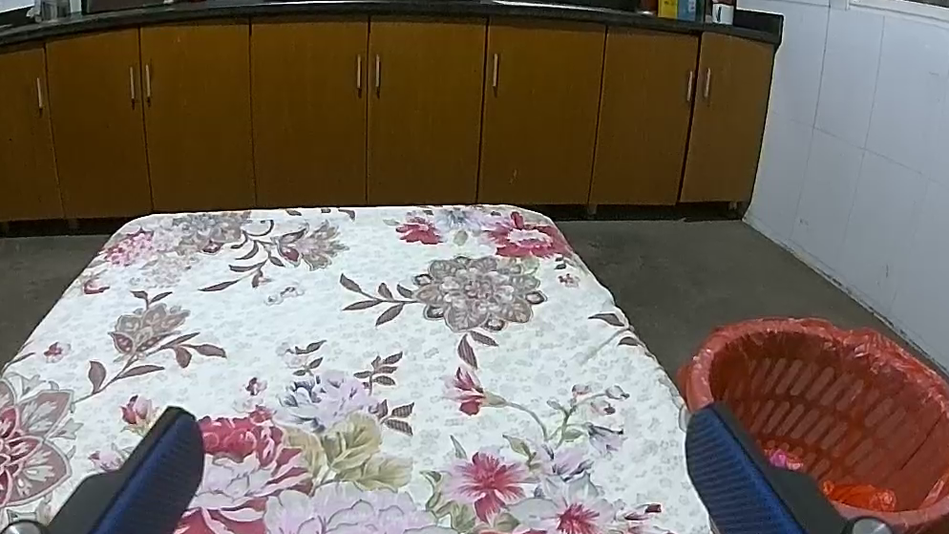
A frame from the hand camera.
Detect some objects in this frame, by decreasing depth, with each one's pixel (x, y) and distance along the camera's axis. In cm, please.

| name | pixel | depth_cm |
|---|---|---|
| wooden cabinet | [732, 87] | 199.3 |
| wooden cabinet | [648, 79] | 194.2 |
| wooden cabinet | [542, 94] | 191.5 |
| wooden cabinet | [425, 100] | 186.9 |
| wooden cabinet | [308, 78] | 177.8 |
| wooden cabinet | [197, 83] | 171.7 |
| wooden cabinet | [95, 92] | 165.7 |

